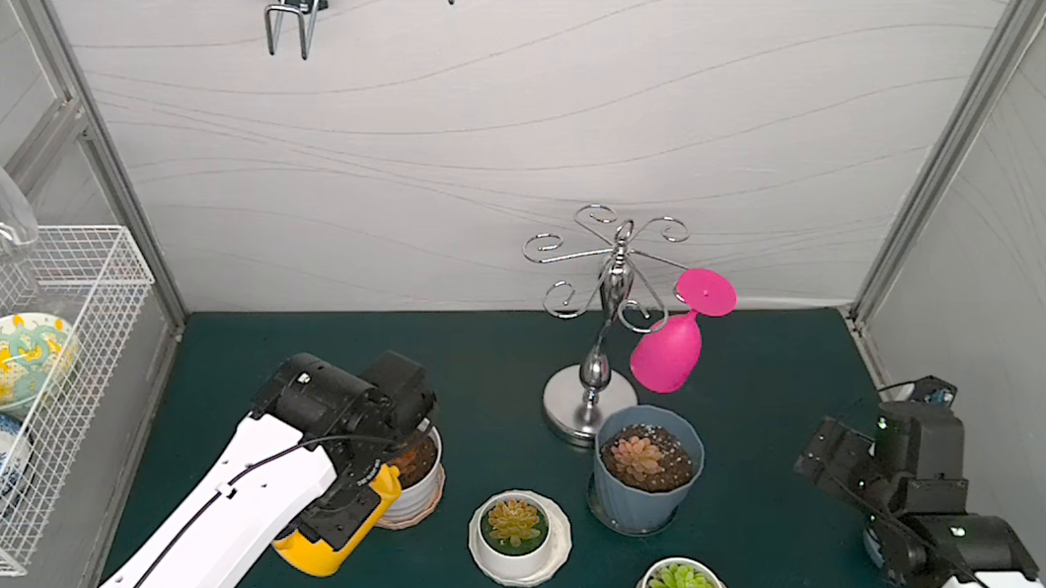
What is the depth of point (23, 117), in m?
0.876
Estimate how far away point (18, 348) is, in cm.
72.6
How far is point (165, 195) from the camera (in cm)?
109.8
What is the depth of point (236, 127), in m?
1.008
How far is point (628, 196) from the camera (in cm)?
115.6
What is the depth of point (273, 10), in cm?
71.5
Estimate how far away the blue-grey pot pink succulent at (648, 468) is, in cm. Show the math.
Edge pixels: (648, 404), (648, 532)
True size: about 16.9 cm
Size in the image = 532 - 404 = 128 px
Focal length: about 720 px
Depth = focal length * true size / size in the image = 720 * 16.9 / 128 = 95.1 cm
